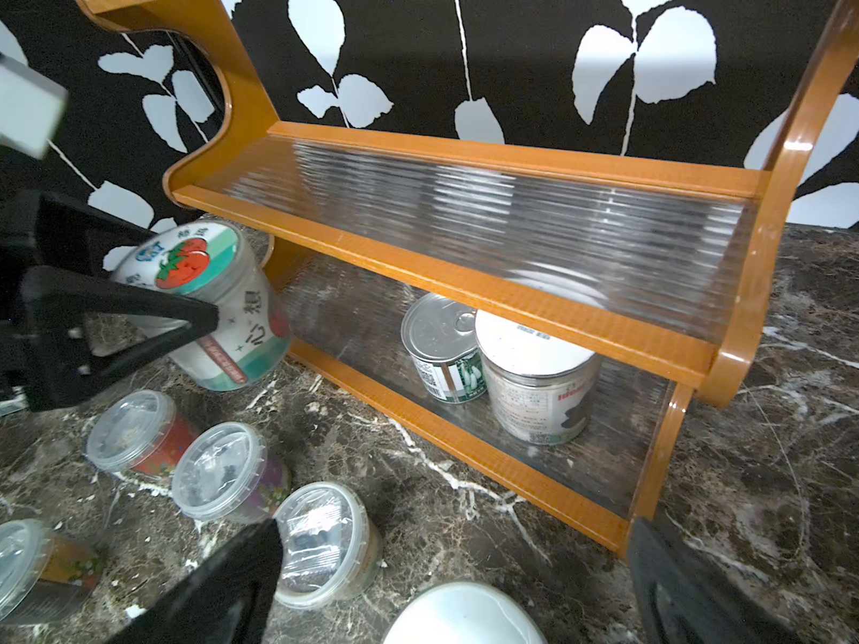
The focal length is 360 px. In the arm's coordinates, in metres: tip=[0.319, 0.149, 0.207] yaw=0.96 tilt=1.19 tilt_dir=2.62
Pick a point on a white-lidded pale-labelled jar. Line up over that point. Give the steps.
White-lidded pale-labelled jar: pixel (535, 385)
Going straight down, the gripper lands at: (492, 595)
Error right in the image ≈ 0.032 m
Error up in the image ≈ 0.097 m
Image right, in the arm's axes = (cos(yaw), sin(yaw)) = (cos(0.96), sin(0.96)) = (0.574, 0.819)
Image up, in the arm's axes = (-sin(yaw), cos(yaw)) = (-0.819, 0.574)
Move = error right * image right + error up * image up = 0.032 * (0.574, 0.819) + 0.097 * (-0.819, 0.574) = (-0.061, 0.082) m
Goal = tip + move = (0.319, 0.149) + (-0.061, 0.082) = (0.258, 0.231) m
Distance to move = sqrt((-0.061)^2 + 0.082^2) = 0.102 m
Lined up already (within 0.02 m)? 0.102 >= 0.02, so no
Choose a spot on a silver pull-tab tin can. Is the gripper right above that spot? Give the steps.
Silver pull-tab tin can: pixel (440, 357)
Going straight down, the gripper lands at: (492, 595)
Error right in the image ≈ -0.033 m
Error up in the image ≈ 0.145 m
Image right, in the arm's axes = (cos(yaw), sin(yaw)) = (cos(0.96), sin(0.96)) = (0.574, 0.819)
Image up, in the arm's axes = (-sin(yaw), cos(yaw)) = (-0.819, 0.574)
Move = error right * image right + error up * image up = -0.033 * (0.574, 0.819) + 0.145 * (-0.819, 0.574) = (-0.138, 0.056) m
Goal = tip + move = (0.319, 0.149) + (-0.138, 0.056) = (0.181, 0.205) m
Distance to move = sqrt((-0.138)^2 + 0.056^2) = 0.149 m
Lined up (within 0.02 m)? 0.149 >= 0.02, so no
